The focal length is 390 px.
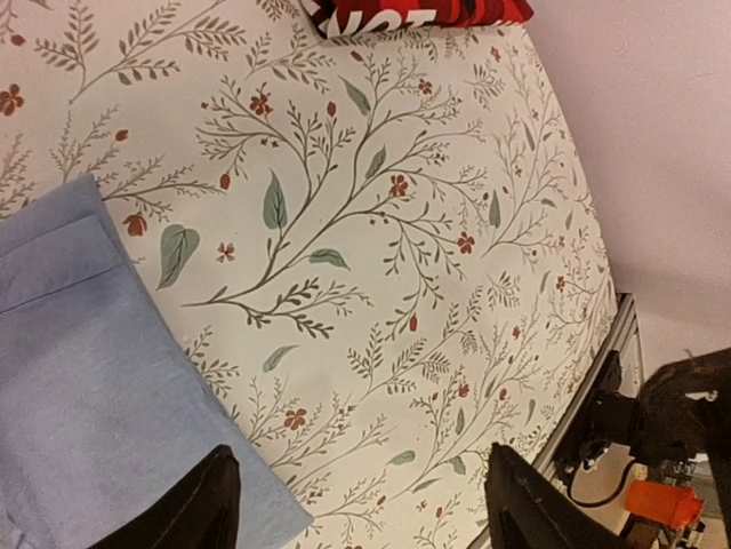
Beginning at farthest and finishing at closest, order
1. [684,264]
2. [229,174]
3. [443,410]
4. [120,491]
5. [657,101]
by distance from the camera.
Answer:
[684,264]
[657,101]
[443,410]
[229,174]
[120,491]

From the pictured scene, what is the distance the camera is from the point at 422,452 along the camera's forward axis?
10.50 inches

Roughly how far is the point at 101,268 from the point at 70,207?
3.3 centimetres

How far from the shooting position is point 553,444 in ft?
1.235

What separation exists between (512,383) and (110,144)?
355 millimetres

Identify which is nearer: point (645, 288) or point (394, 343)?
point (394, 343)

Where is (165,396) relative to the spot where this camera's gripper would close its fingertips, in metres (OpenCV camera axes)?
(-0.088, 0.005, 0.059)

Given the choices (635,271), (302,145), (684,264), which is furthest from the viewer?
(635,271)

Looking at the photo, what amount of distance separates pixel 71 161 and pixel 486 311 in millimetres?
303

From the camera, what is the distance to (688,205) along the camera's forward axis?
0.382 meters

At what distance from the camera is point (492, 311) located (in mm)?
313

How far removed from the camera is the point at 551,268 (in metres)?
0.369

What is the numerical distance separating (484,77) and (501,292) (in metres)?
0.199

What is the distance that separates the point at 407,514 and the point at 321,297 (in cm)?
18.4

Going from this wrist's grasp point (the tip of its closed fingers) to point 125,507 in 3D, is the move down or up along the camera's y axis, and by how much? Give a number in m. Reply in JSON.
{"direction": "down", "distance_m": 0.062}

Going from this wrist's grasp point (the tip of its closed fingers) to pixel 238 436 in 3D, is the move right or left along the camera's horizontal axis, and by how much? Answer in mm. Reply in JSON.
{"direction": "left", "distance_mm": 61}

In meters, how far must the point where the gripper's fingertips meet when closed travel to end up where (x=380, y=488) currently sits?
0.184

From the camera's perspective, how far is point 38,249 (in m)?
0.127

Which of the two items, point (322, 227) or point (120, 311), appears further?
point (322, 227)

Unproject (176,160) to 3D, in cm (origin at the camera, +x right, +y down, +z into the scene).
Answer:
(-9.5, -5.6, 18.0)

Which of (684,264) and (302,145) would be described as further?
(684,264)

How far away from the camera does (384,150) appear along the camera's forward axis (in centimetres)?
25.3

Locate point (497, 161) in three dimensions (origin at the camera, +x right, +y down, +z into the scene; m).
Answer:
(0.120, -0.095, 0.323)

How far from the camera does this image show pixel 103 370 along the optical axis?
0.137 metres

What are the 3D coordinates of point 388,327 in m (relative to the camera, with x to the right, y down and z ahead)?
(0.018, 0.038, 0.252)

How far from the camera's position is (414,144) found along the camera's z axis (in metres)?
0.268

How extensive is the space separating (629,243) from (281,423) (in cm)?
53.6
